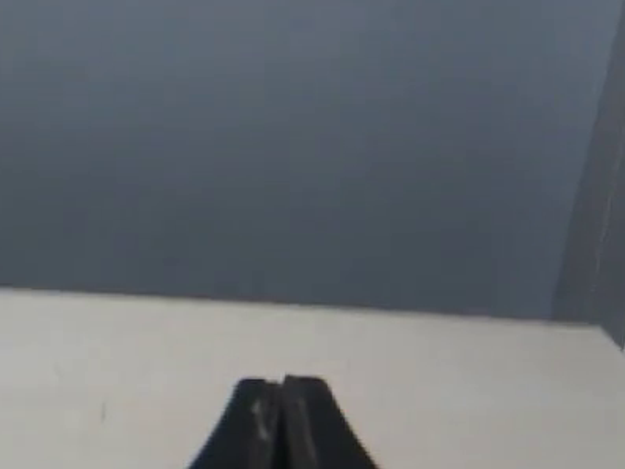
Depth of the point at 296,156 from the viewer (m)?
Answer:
Approximately 0.931 m.
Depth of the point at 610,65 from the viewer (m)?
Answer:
Approximately 0.938 m.
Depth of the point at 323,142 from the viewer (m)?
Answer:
Approximately 0.929 m.
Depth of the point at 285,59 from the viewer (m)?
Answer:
Approximately 0.891 m.
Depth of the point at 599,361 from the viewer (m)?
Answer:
Approximately 0.699 m.
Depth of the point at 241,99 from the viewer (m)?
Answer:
Approximately 0.901 m.
